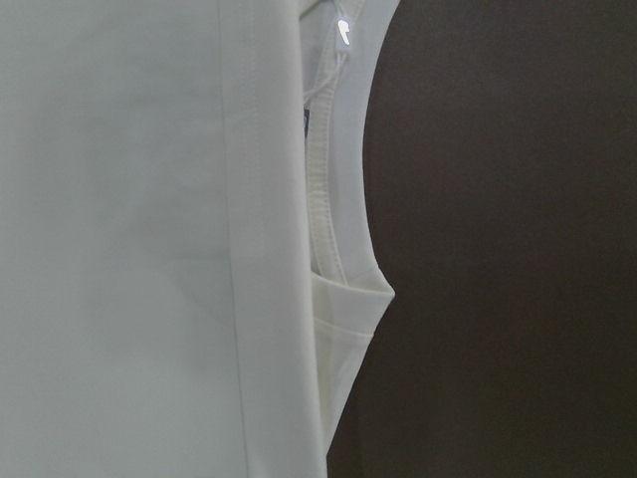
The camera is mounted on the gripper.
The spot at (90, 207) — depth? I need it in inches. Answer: Roughly 9.2 inches from the viewpoint.
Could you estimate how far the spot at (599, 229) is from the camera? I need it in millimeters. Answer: Around 220 millimeters.
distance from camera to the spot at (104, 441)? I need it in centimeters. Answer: That's 22.6 centimeters.
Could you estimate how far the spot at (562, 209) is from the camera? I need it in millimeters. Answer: 221 millimeters.
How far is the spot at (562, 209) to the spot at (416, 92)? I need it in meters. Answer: roughly 0.091 meters
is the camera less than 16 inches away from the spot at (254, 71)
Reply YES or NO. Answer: YES
